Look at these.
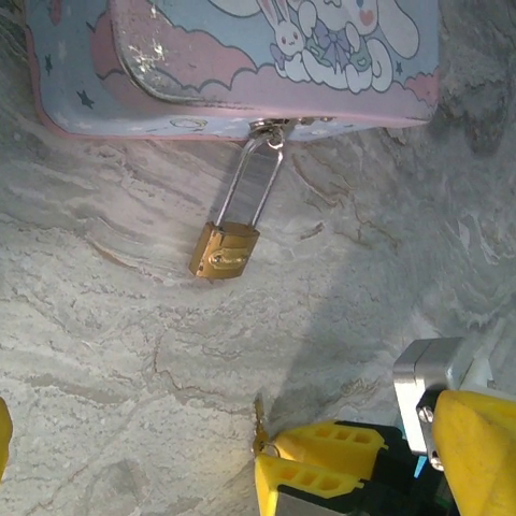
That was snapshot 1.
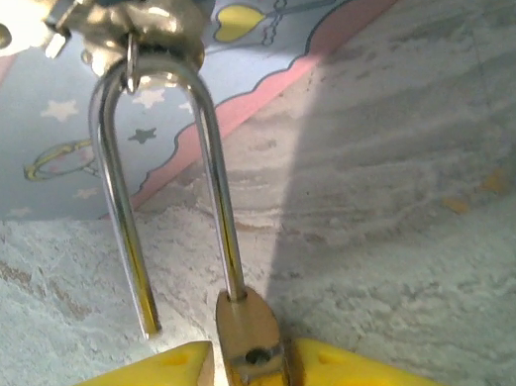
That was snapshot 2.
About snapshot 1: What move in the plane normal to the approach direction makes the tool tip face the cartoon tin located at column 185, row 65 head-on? 8 mm to the left, 69 mm up
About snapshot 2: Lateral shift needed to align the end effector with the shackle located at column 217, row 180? 6 mm to the left
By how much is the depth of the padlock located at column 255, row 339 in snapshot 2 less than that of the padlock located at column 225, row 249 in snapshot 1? 124 mm
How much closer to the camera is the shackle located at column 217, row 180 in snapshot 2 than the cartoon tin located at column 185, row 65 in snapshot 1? 37 mm
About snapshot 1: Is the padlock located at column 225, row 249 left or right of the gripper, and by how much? 6 mm to the right
